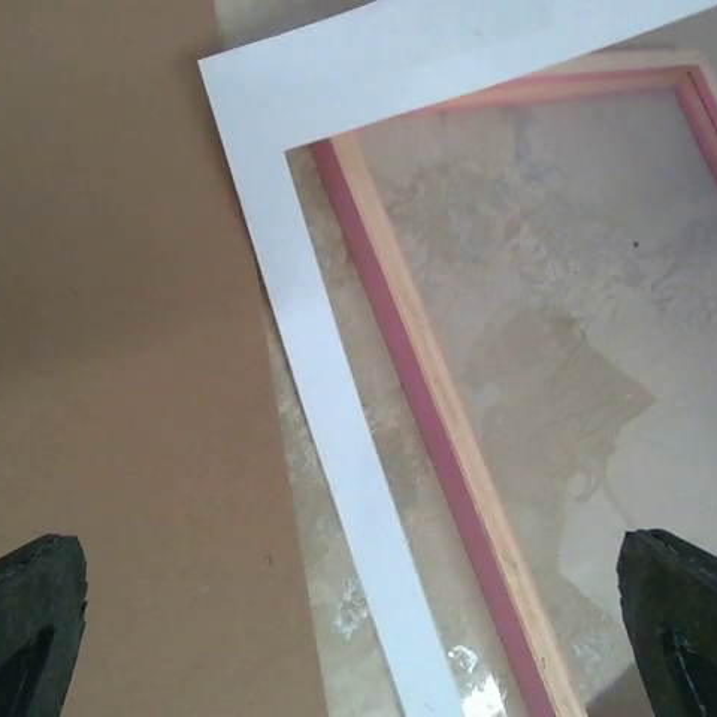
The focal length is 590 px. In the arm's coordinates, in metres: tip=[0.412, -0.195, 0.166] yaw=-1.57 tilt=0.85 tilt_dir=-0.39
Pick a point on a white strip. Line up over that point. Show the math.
White strip: at (389, 59)
Spot straight below the gripper: (204, 560)
Offset right in the picture ≈ 0.057 m
Offset up in the picture ≈ 0.209 m
Picture right, in the arm's axes = (cos(yaw), sin(yaw)) = (cos(-1.57), sin(-1.57)) = (0.001, -1.000)
Picture up, in the arm's axes = (-sin(yaw), cos(yaw)) = (1.000, 0.001)
Move = offset right · picture right + offset up · picture up = 0.057 · (0.001, -1.000) + 0.209 · (1.000, 0.001) = (0.209, -0.057) m
New position = tip + move = (0.412, -0.195) + (0.209, -0.057) = (0.621, -0.252) m
Distance to move = √(0.209² + (-0.057)²) = 0.217 m
Lined up before moving (within 0.02 m)? 0.217 ≥ 0.02, so no
